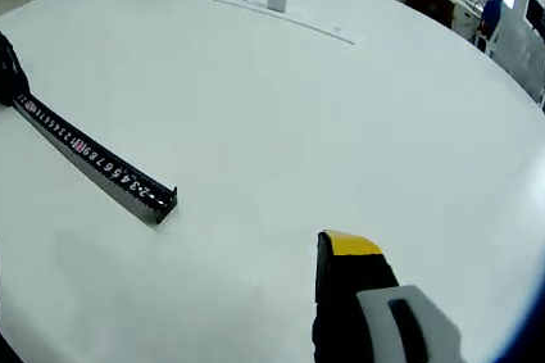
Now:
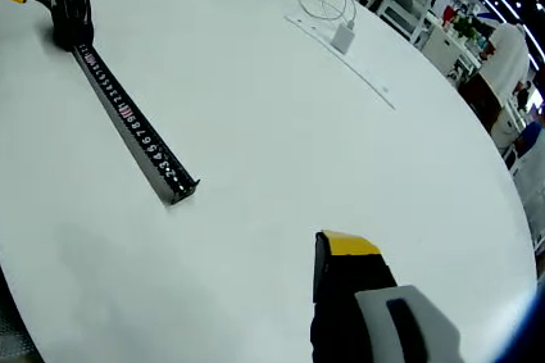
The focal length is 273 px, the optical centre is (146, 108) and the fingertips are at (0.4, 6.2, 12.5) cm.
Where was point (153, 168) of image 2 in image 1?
[124, 193]
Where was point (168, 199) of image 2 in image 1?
[151, 219]
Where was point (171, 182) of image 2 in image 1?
[148, 201]
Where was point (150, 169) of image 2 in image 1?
[122, 195]
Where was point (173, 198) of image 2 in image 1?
[156, 216]
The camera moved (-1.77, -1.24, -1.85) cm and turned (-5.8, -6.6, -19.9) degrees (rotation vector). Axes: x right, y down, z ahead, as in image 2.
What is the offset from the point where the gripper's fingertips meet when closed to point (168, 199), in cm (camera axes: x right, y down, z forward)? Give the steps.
In image 1: (151, 219)
Lens distortion: too large to triangulate
Depth ≈ 22.1 cm
Right of the camera ≈ 1.9 cm
Down from the camera ≈ 7.7 cm
From the fingertips = (right, down, depth) − fingertips = (1.9, 7.7, 22.1) − (0.4, 6.2, 12.5) = (1.5, 1.5, 9.6) cm
Is that point where the fingertips would close? no
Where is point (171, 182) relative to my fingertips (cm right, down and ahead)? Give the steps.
In image 1: (148, 201)
Lens distortion: too large to triangulate
Depth ≈ 21.7 cm
Right of the camera ≈ 2.0 cm
Down from the camera ≈ 6.1 cm
From the fingertips = (right, down, depth) − fingertips = (2.0, 6.1, 21.7) − (0.4, 6.2, 12.5) = (1.6, -0.1, 9.2) cm
Is that point where the fingertips would close? no
